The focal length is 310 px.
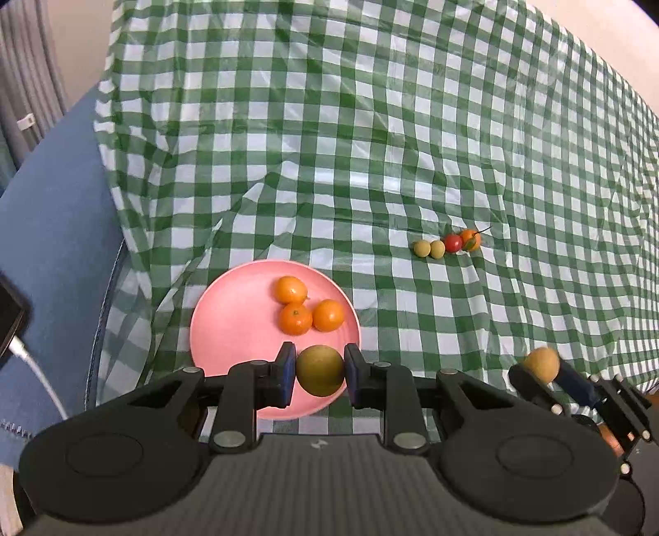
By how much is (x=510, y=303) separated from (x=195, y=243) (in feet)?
1.656

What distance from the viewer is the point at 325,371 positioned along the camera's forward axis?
0.124 meters

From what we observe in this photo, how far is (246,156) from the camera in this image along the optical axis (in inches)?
18.93

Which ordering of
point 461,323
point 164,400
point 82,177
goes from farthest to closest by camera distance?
point 461,323
point 82,177
point 164,400

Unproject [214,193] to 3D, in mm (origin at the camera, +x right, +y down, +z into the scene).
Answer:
(-169, -129, 451)

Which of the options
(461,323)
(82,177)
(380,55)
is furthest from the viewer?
(380,55)

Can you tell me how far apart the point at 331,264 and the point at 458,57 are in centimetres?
49.6

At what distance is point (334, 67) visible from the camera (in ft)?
1.456

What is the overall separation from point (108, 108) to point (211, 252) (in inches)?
11.05

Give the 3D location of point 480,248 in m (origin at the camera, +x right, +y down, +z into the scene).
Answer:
(0.284, -0.047, 0.492)

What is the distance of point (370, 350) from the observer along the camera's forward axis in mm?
372

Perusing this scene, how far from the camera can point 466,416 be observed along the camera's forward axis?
65mm

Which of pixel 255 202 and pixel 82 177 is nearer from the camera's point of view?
pixel 82 177

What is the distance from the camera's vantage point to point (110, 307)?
31.1cm

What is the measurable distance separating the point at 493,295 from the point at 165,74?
25.88 inches

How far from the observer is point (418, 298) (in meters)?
0.422

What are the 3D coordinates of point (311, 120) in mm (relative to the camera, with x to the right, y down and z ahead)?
(-17, -269, 487)

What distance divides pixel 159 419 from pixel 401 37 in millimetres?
632

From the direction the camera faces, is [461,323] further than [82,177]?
Yes

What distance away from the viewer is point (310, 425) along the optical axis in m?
0.313

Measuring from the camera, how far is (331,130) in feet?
1.625

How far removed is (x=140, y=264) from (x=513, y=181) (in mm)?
678
